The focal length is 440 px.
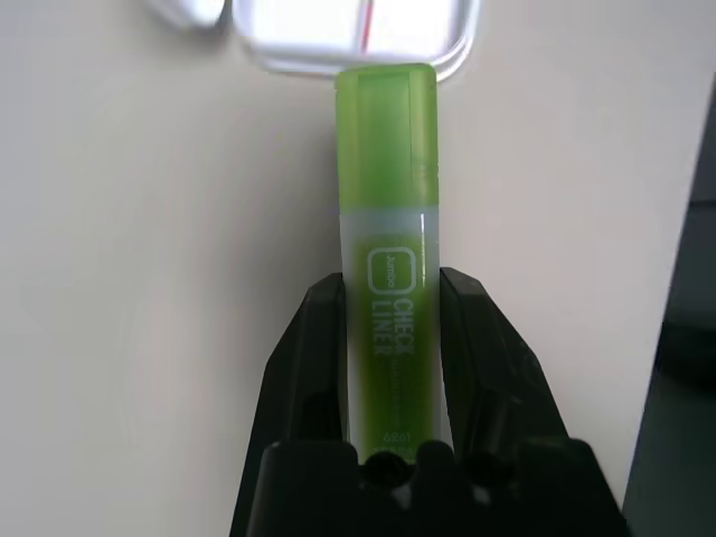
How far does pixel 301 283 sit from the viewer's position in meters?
0.168

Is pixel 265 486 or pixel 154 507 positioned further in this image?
pixel 154 507

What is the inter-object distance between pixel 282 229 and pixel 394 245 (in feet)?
0.242

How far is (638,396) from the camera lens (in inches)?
6.16

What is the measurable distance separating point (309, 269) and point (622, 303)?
0.375 feet

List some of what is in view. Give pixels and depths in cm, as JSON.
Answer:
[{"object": "flat light-green stick", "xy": [387, 168], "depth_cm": 10.3}]

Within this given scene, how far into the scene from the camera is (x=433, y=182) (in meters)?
0.106

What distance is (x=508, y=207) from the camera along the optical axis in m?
0.161

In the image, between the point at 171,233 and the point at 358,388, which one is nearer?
the point at 358,388

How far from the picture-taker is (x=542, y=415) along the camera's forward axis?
0.071m

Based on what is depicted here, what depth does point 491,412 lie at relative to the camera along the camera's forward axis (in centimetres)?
7.6

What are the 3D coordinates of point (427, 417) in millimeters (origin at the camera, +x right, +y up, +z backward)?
(17, -37, -111)

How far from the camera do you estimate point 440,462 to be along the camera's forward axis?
0.060 m

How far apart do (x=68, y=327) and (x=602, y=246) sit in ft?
0.687

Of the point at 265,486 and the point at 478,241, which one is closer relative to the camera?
the point at 265,486

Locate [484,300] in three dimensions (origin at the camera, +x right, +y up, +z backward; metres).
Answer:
(0.028, -0.007, -0.099)

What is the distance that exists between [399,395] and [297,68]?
125mm

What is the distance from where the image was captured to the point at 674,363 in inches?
6.02
